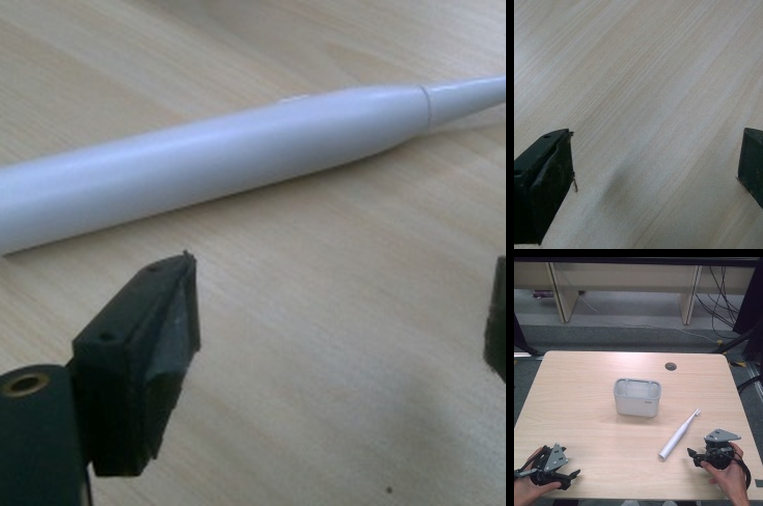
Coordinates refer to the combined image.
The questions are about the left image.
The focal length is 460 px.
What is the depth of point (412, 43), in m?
0.20
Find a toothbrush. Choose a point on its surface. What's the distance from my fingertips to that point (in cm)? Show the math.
Where the fingertips would meet: at (337, 279), depth ~ 11.2 cm
Toothbrush: at (203, 159), depth ~ 14.5 cm
Ahead = object depth - fingertip depth = 14.5 - 11.2 = 3.3 cm
Right of the fingertips ~ -3.9 cm
Down from the fingertips ~ -3.6 cm
Distance = sqrt(ahead**2 + right**2 + down**2) = sqrt(3.3**2 + (-3.9)**2 + (-3.6)**2) = 6.2 cm
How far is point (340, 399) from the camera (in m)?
0.13
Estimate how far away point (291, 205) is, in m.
0.16
